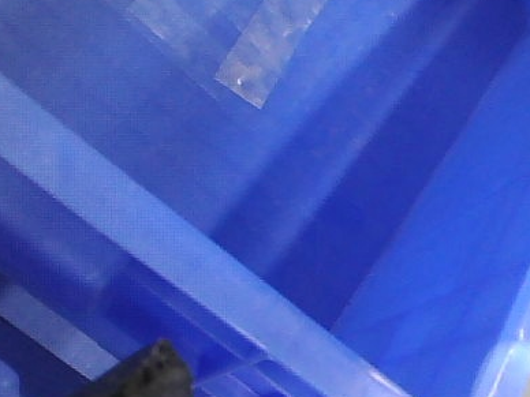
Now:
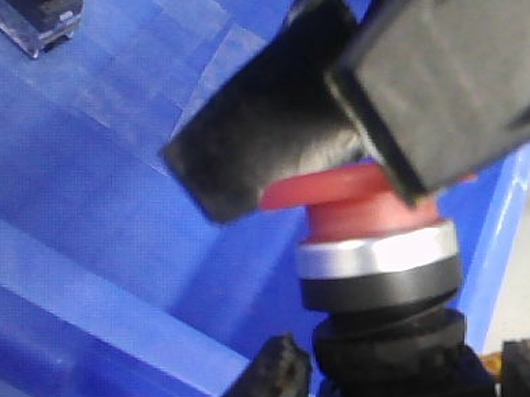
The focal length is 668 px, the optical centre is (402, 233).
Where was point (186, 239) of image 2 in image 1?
[228, 169]
